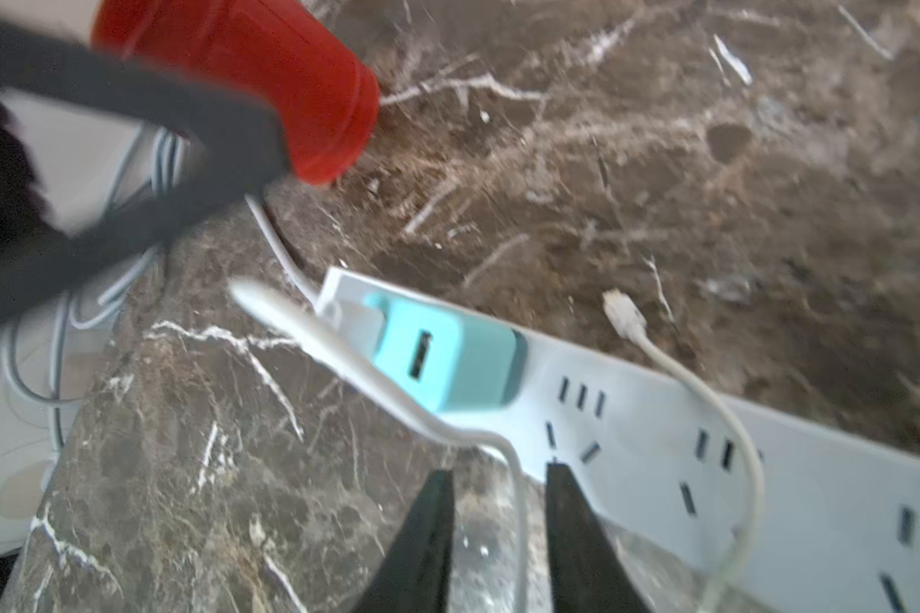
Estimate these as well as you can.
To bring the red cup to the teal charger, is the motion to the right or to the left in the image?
right
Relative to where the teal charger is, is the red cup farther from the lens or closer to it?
farther
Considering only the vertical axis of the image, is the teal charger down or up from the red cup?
down
